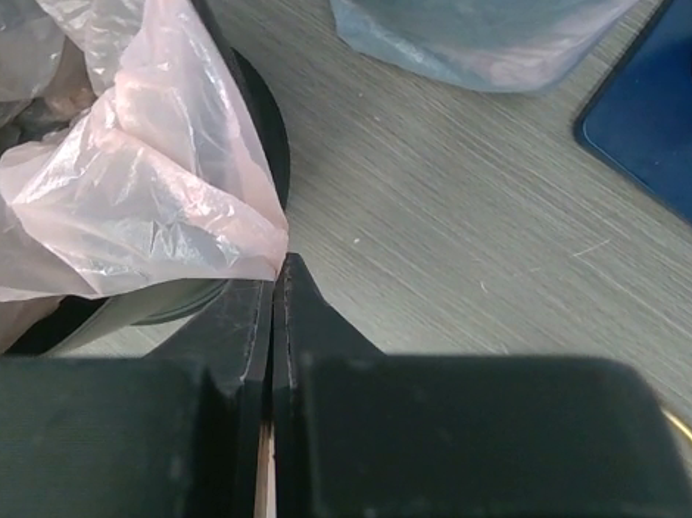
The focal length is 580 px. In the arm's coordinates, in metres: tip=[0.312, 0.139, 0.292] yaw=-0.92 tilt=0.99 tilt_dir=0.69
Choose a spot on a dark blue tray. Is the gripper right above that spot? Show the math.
Dark blue tray: at (679, 136)
Where the gripper would land: (305, 262)
Gap right in the picture ~ 0.263 m
Gap up in the picture ~ 0.088 m
Picture right, in the arm's axes = (cos(yaw), sin(yaw)) = (cos(-0.92), sin(-0.92)) = (0.606, -0.796)
Picture up, in the arm's axes = (-sin(yaw), cos(yaw)) = (0.796, 0.606)
Move = gap right * picture right + gap up * picture up = 0.263 * (0.606, -0.796) + 0.088 * (0.796, 0.606) = (0.229, -0.156) m
New position = tip + move = (0.312, 0.139) + (0.229, -0.156) = (0.541, -0.017) m
Length of the move = sqrt(0.229**2 + (-0.156)**2) = 0.277 m
Lined up (within 0.02 m)? 0.277 >= 0.02, so no
